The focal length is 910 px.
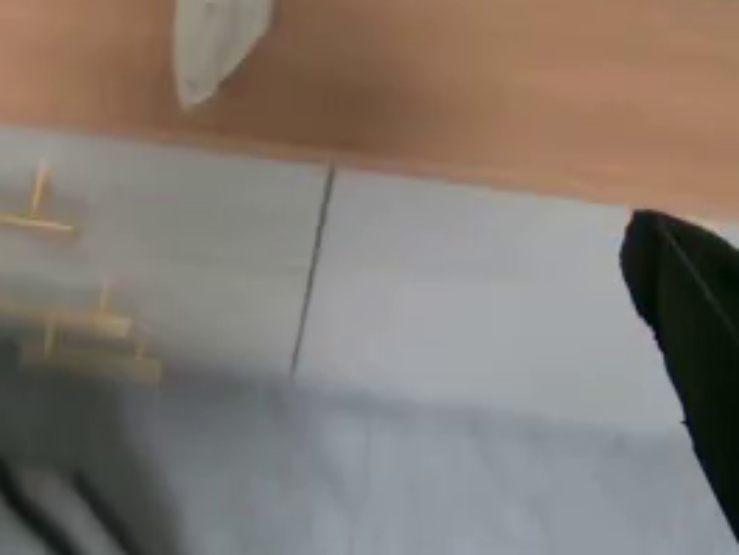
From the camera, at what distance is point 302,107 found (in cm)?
38.9

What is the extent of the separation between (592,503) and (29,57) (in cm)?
94.5

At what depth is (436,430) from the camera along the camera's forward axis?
3.751ft

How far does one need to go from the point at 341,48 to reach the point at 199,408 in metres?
0.788

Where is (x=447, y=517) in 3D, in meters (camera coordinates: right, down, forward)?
(0.088, 0.286, 1.125)

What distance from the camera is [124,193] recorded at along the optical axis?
0.530 metres

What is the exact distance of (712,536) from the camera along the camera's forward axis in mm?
1154

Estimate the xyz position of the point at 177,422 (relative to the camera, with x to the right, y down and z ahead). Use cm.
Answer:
(-23.9, 17.9, 110.9)

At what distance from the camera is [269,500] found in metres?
1.106

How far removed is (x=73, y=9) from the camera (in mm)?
383

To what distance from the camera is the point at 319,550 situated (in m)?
1.104

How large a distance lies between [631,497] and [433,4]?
883 millimetres

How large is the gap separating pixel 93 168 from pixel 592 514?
33.25 inches

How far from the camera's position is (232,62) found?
0.379 m

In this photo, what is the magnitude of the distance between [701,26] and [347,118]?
16.1 centimetres

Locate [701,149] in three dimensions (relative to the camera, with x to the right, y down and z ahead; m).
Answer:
(0.138, -0.055, 0.414)

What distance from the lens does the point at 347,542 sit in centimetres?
110.8

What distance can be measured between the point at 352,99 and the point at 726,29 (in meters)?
0.167
